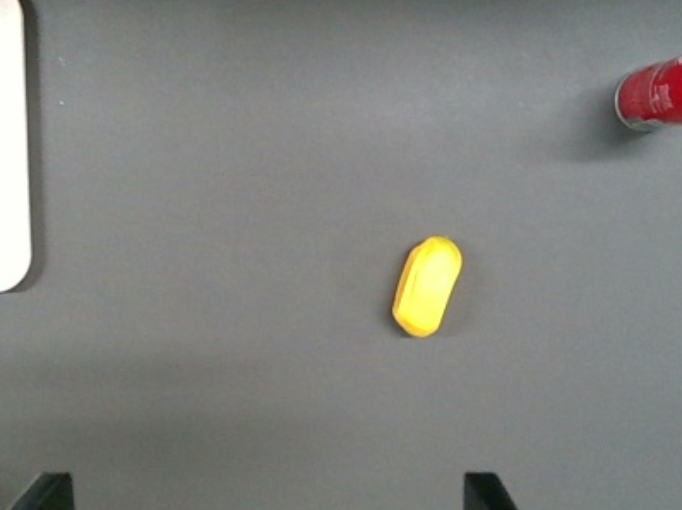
measured depth of point (149, 202)	0.553 m
measured depth of point (191, 346)	0.570 m
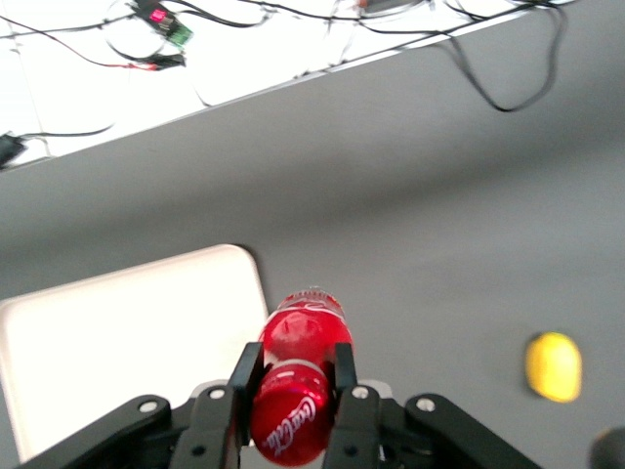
measured depth of point (565, 220)	0.484 m
measured depth of point (419, 153)	0.490 m
